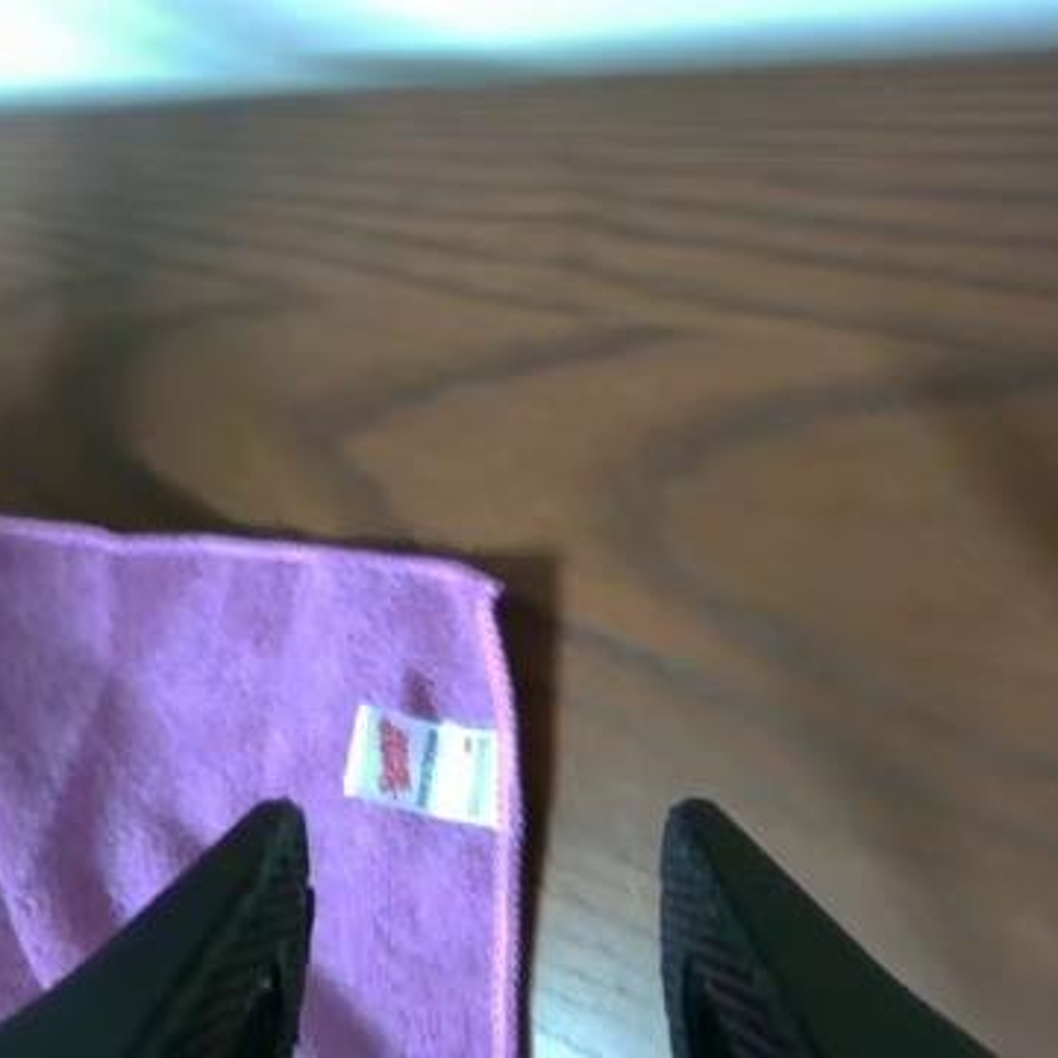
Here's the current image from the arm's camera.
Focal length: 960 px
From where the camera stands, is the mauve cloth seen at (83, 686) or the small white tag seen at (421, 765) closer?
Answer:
small white tag
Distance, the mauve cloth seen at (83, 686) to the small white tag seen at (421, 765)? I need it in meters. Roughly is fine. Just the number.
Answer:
0.12
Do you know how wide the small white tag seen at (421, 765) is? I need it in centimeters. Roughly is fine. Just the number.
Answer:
2
